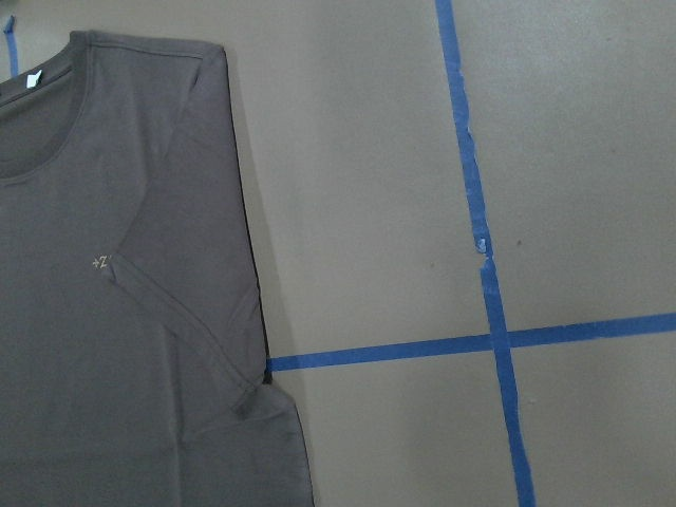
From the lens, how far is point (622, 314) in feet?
0.914

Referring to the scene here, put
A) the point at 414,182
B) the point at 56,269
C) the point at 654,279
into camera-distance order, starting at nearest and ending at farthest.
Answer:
the point at 654,279
the point at 414,182
the point at 56,269

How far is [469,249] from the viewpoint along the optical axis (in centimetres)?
31.0

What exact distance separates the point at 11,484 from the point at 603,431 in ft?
1.584

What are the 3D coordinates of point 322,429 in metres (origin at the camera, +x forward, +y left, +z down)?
(0.337, 0.011, 0.122)

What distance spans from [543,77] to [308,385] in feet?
0.828

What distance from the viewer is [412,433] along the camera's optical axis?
315mm

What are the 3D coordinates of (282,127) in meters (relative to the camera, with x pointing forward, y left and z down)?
(0.362, 0.042, -0.092)

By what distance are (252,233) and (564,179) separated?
214 millimetres

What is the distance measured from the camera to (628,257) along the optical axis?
27.9cm

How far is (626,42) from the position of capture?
28.6 centimetres

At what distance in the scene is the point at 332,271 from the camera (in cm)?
34.1

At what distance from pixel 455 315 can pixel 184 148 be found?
24.3cm

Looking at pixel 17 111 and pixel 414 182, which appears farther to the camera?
pixel 17 111

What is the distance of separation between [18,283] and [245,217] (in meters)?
0.245

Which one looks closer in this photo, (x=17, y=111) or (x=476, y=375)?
(x=476, y=375)

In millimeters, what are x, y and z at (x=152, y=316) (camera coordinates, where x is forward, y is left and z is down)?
(389, 149, 51)

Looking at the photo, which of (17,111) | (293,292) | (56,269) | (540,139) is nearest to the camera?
(540,139)

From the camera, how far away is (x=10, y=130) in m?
0.464

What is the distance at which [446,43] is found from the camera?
0.323 metres

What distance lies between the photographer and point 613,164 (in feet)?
0.934

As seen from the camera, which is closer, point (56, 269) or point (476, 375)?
point (476, 375)

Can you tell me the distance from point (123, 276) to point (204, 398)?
12.3cm
